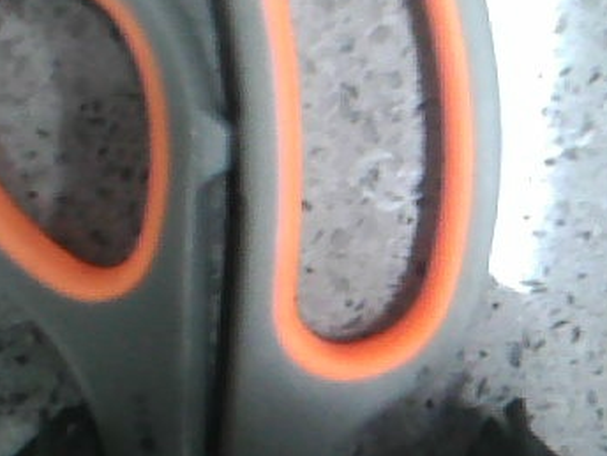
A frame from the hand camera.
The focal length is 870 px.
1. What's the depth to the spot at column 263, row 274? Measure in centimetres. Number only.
11.3
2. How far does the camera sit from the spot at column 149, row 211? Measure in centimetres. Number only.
11.1
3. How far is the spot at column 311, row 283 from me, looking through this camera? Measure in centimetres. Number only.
12.3
